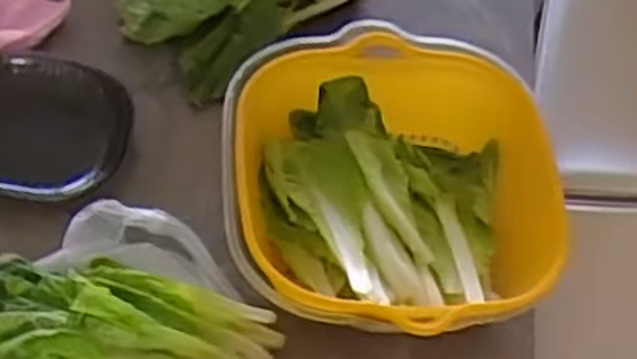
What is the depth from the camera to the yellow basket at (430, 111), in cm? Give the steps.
Opposite edges: (224, 198), (565, 200)
Actual size parallel to the image plane ≈ 24.8 cm
Size in the image = sqrt((565 - 224)^2 + (200 - 198)^2) = 341 px
Focal length ≈ 910 px
Distance = focal length * actual size / size in the image = 910 * 24.8 / 341 = 66.2 cm
